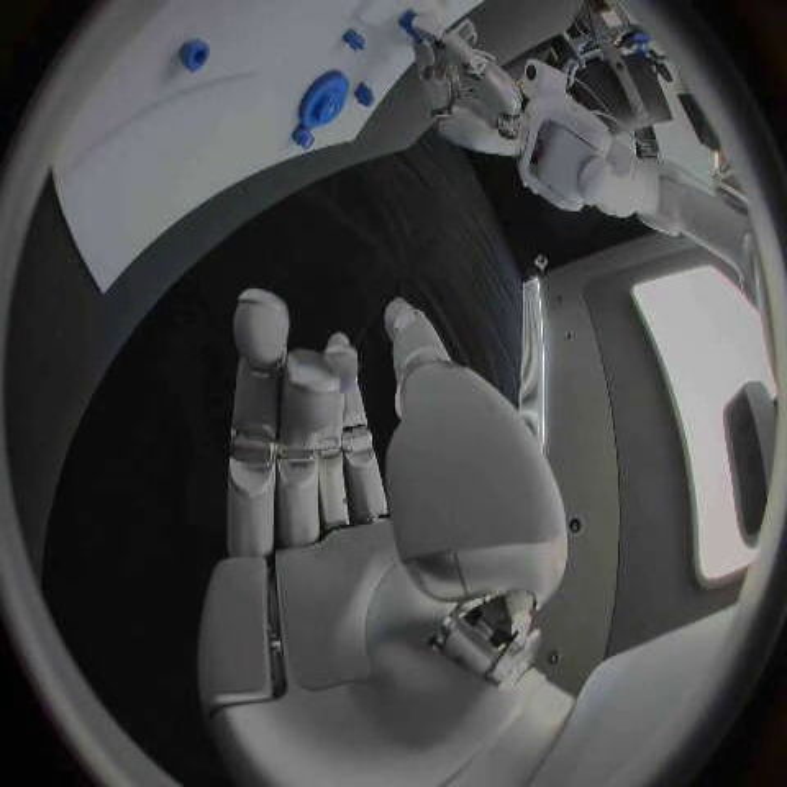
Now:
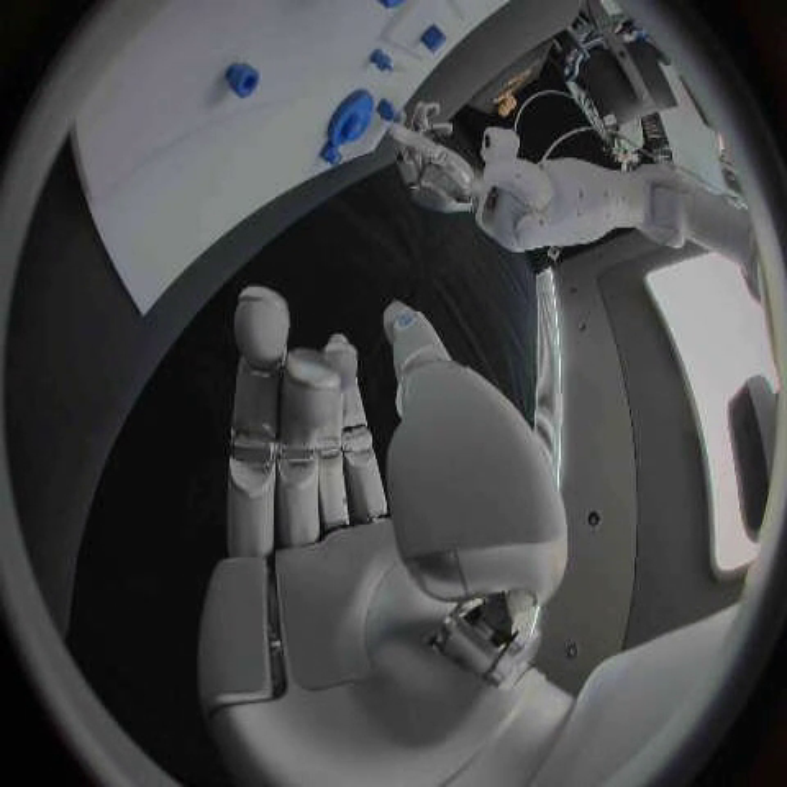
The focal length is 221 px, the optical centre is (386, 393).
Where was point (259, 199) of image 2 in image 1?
[221, 180]
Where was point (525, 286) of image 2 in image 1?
[512, 293]
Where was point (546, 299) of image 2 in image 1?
[533, 306]
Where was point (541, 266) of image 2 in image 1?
[529, 274]
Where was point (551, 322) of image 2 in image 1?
[537, 329]
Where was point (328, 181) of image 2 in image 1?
[302, 167]
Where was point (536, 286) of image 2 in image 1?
[523, 293]
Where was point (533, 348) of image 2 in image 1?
[518, 354]
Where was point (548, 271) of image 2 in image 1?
[535, 279]
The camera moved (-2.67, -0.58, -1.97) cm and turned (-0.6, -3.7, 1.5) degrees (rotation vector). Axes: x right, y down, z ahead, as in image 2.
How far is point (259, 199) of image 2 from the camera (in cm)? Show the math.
Match in image 1: (221, 180)
Lens distortion: too large to triangulate
Depth by eye ≈ 16.6 cm
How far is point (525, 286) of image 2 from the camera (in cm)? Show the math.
Match in image 1: (512, 293)
Lens distortion: too large to triangulate
Depth by eye ≈ 180.4 cm
